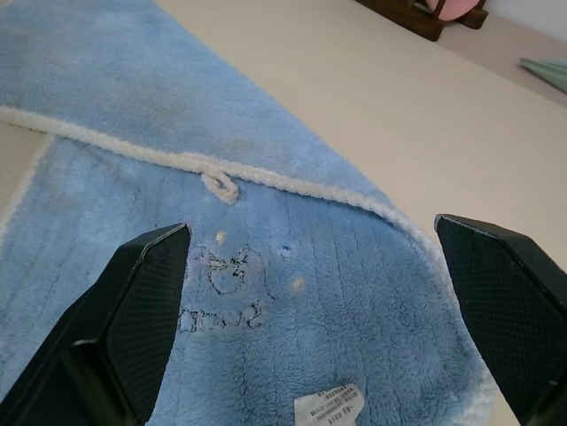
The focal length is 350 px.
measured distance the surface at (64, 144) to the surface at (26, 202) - 44 mm
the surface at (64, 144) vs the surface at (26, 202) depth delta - 28 mm
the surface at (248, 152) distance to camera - 221 mm
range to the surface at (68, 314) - 61 mm
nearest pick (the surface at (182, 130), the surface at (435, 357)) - the surface at (435, 357)
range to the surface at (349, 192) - 207 mm
